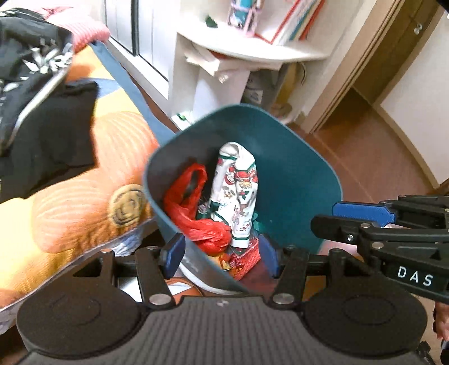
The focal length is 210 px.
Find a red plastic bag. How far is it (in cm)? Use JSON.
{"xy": [211, 236], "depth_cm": 34.0}
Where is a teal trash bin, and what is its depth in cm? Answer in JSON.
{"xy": [300, 186], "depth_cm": 33.9}
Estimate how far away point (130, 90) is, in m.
0.36
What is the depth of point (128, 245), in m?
0.34
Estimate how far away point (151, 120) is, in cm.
34.2
